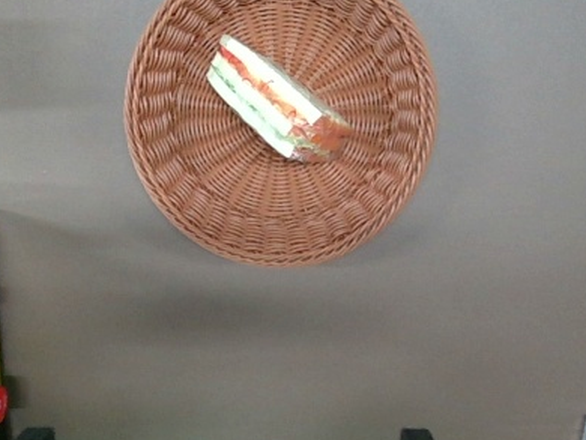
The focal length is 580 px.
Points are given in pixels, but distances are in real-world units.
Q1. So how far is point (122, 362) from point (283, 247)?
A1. About 24.9 centimeters, straight-line.

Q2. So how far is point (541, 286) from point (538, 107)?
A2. About 19.5 centimeters, straight-line.

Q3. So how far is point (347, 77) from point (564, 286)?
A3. About 33.2 centimeters, straight-line.

